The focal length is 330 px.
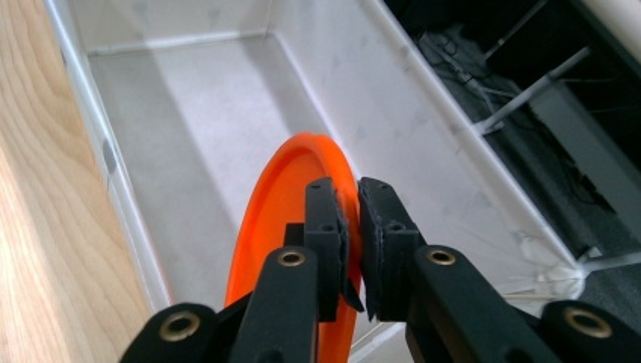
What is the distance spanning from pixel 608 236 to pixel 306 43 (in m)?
1.90

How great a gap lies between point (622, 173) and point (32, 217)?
1689 millimetres

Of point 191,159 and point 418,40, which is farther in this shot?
point 418,40

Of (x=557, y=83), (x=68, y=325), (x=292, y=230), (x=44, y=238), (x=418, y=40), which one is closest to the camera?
(x=292, y=230)

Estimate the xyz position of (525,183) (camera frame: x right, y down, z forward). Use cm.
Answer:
(99.7, 1.2, 158.6)

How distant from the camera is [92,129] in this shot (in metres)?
0.19

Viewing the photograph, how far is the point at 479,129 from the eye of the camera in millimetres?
1596

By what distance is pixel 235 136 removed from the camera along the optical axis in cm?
41.8

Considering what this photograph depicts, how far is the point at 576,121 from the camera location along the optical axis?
4.237 feet

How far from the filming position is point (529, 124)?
178.8 cm

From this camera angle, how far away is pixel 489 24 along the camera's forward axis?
1.81 meters

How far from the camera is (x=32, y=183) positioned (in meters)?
0.33

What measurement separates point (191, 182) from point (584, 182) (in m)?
2.01

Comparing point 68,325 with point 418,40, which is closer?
point 68,325

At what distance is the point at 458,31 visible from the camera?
193.7cm

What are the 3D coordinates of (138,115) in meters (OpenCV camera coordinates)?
(-0.216, -0.078, 0.389)

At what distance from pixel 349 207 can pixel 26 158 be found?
15.10 inches
